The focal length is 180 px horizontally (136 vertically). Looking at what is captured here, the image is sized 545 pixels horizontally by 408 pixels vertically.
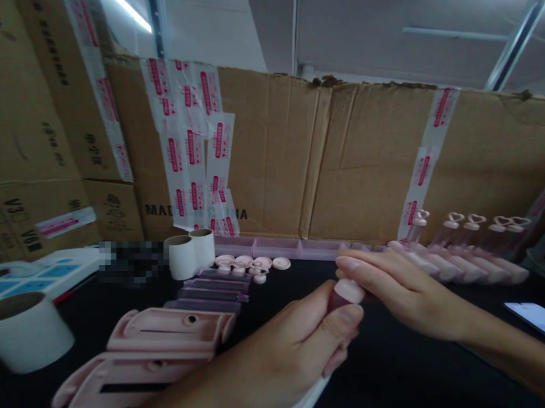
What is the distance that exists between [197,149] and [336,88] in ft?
0.992

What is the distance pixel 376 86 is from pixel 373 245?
44.7 centimetres

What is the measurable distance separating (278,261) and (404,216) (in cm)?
34.2

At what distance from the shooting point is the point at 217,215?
453 millimetres

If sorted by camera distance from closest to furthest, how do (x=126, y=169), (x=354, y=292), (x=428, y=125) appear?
(x=354, y=292)
(x=428, y=125)
(x=126, y=169)

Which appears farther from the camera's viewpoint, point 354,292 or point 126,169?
point 126,169

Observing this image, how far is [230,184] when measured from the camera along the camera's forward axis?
0.420m

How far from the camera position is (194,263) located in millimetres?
376

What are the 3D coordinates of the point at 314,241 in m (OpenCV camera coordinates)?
(0.112, 0.130, 0.472)

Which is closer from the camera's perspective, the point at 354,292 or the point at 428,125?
the point at 354,292

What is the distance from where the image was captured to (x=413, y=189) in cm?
39.8

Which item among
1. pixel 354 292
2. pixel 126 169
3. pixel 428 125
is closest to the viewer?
pixel 354 292

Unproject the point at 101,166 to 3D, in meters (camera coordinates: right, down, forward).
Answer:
(-0.340, -0.099, 0.418)

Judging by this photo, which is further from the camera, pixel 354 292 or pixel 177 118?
pixel 177 118

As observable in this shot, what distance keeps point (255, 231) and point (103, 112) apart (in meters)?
0.412

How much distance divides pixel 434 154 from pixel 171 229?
0.644 meters

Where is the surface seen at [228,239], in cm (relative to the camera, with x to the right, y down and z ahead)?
(-10.7, 11.8, 48.0)

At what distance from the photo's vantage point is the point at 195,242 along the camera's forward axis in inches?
14.46

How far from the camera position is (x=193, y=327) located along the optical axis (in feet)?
0.855

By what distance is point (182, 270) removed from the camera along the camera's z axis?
36.1 centimetres

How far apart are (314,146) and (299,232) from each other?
0.877ft

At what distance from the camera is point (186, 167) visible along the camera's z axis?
1.350 feet

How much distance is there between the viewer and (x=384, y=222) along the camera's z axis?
43.1 centimetres
